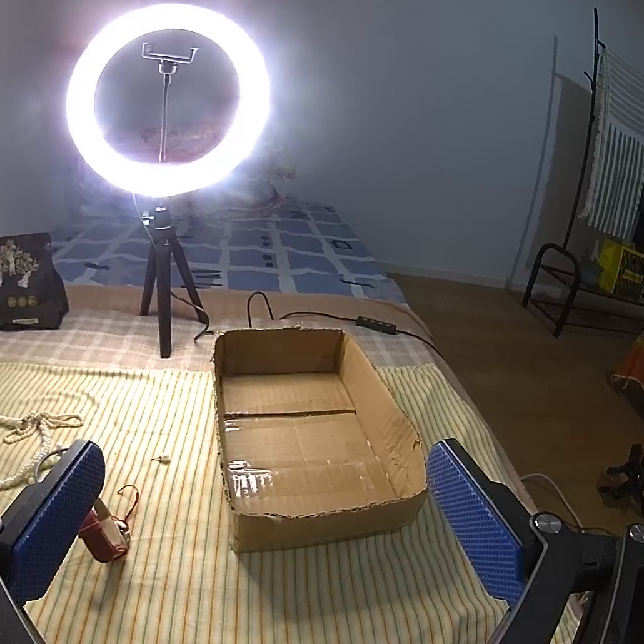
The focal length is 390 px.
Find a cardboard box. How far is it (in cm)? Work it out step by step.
Pixel: (321, 452)
Edge pixels: (219, 442), (413, 426)
Span in the image = sqrt((413 - 219)**2 + (442 - 426)**2) = 195 px
True span ~ 19.3 cm
Distance = focal length * true span / span in the image = 390 * 19.3 / 195 = 38.6 cm
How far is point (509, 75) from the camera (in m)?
1.332
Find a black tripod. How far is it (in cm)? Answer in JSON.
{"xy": [167, 246], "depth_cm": 51.4}
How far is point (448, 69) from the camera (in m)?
1.366
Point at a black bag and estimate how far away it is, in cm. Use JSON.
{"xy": [4, 283], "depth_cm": 51.5}
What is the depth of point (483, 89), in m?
1.393
